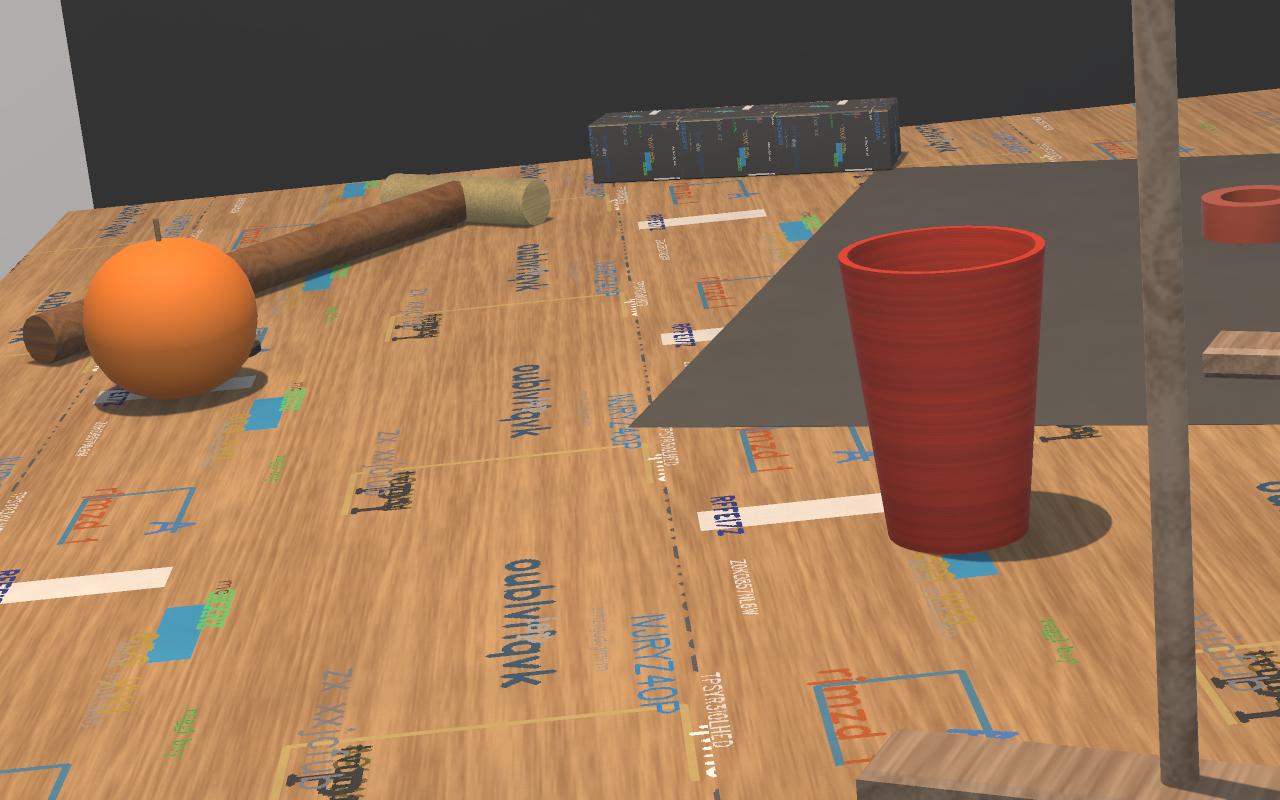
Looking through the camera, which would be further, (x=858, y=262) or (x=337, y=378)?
(x=337, y=378)

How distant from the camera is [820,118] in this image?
143.5 centimetres

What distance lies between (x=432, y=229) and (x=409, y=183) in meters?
0.06

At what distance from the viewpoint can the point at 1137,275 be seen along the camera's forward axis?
1.13 metres

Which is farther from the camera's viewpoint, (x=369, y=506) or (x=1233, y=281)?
(x=1233, y=281)

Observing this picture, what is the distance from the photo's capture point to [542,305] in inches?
46.59

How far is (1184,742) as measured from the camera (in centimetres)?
57.6

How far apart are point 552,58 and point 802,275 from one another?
0.55 m

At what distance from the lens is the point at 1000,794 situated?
0.59 meters

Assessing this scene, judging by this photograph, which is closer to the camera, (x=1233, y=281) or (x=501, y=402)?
(x=501, y=402)

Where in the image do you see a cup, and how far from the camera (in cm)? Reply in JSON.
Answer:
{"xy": [949, 379], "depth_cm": 76.3}

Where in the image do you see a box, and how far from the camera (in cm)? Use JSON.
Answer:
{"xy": [746, 141], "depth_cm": 145.0}

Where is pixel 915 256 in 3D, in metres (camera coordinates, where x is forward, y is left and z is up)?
(0.813, -0.095, 0.049)

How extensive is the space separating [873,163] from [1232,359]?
1.683 ft

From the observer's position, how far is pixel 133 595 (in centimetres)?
82.5

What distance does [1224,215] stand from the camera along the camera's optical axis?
116.7 centimetres

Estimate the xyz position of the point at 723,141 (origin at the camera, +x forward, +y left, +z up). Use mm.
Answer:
(1454, -51, 159)

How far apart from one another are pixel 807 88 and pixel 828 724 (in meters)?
1.09

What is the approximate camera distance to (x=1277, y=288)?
1078 mm
